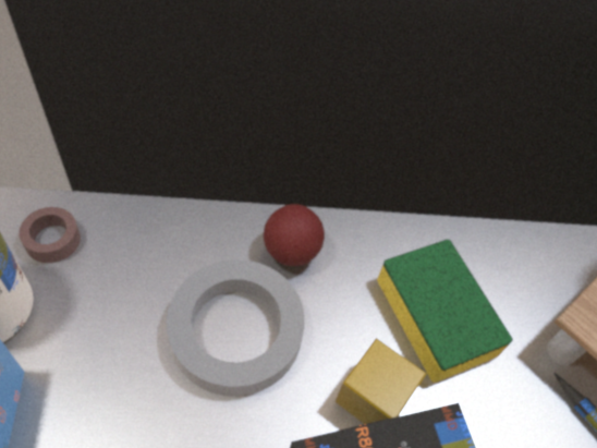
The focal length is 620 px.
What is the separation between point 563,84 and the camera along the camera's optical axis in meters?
0.79

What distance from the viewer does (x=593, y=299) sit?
1.726 feet

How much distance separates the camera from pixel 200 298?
0.54m

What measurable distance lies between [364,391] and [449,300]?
12.1 centimetres

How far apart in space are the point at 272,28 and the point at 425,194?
1.293 feet

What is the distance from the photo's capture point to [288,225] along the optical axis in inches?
21.56

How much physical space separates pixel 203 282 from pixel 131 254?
8.4 cm

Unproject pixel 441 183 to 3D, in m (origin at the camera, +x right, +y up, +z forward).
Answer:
(0.222, 0.062, 0.964)

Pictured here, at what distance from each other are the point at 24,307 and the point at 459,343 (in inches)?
14.28

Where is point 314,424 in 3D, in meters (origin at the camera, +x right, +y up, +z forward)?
(0.013, -0.163, 0.509)

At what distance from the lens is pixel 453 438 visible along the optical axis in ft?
1.43

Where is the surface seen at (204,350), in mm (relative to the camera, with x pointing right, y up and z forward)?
(-81, -108, 535)

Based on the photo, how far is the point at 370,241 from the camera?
0.61m

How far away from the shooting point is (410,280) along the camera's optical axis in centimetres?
55.0

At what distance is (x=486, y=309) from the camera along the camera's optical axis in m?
0.54

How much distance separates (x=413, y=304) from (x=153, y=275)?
0.23 metres

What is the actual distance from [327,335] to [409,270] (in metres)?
0.09

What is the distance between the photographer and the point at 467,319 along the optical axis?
1.750 ft
